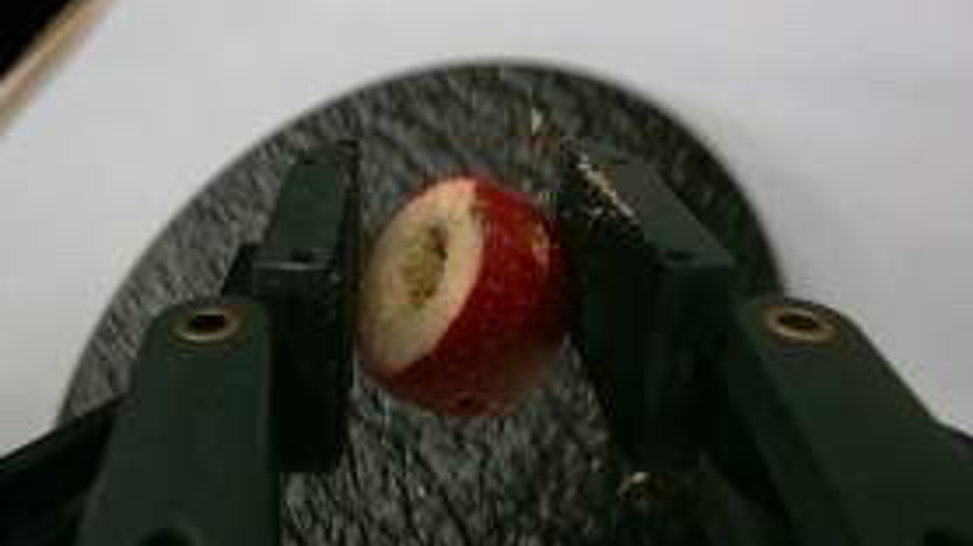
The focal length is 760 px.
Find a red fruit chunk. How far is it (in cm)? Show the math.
Location: (463, 292)
Edge pixels: (413, 405), (518, 195)
Size in pixels = √((518 - 413)² + (405 - 195)²) = 235 px
True size ≈ 3.0 cm
Distance from the camera = focal length × true size / size in pixels = 760 × 3.0 / 235 = 9.7 cm
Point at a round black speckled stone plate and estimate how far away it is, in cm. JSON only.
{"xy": [502, 498], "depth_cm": 16.8}
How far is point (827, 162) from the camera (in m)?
0.199
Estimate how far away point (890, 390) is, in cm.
6.1
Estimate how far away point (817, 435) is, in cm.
5.6
